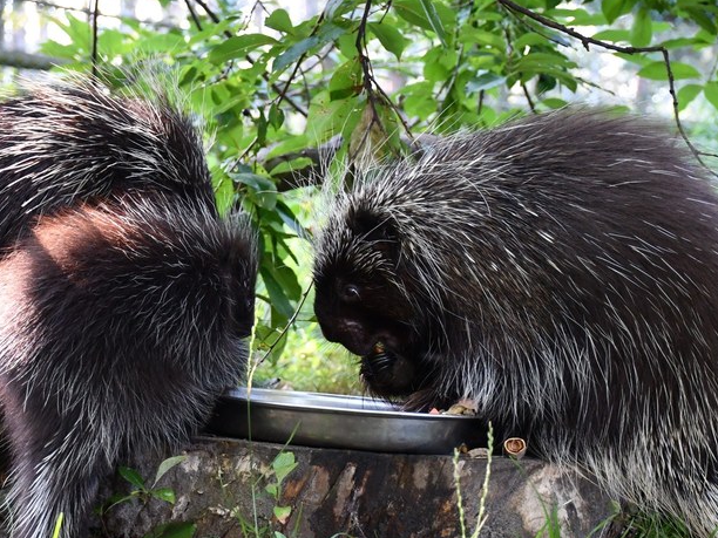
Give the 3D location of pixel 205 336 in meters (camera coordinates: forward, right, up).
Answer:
(2.59, -0.39, -0.17)

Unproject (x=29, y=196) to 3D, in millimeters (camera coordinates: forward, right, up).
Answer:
(2598, -841, 186)

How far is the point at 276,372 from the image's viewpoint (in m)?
4.01

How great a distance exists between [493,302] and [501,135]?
1.68 feet

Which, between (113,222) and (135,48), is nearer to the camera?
(113,222)

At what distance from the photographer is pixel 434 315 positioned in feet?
9.20

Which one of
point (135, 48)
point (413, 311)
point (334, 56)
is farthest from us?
point (334, 56)

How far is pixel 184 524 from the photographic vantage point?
2.52 meters

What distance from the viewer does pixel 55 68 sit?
9.90ft

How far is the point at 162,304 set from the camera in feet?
8.09

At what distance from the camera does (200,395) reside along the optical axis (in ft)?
8.44

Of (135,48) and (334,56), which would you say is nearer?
(135,48)

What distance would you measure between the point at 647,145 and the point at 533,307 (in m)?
0.57

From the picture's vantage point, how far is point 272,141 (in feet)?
11.4

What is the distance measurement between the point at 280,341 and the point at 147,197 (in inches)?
27.3

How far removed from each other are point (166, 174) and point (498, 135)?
0.91 meters

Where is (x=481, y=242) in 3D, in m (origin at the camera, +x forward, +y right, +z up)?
(2.65, 0.31, 0.07)

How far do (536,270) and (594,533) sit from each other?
0.65 m

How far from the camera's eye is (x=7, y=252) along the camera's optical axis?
252cm

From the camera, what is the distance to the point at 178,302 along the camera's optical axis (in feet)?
8.25

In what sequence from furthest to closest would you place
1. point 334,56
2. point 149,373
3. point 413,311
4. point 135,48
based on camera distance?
point 334,56
point 135,48
point 413,311
point 149,373

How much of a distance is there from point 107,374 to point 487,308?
0.96 meters

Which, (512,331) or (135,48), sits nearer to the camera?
(512,331)
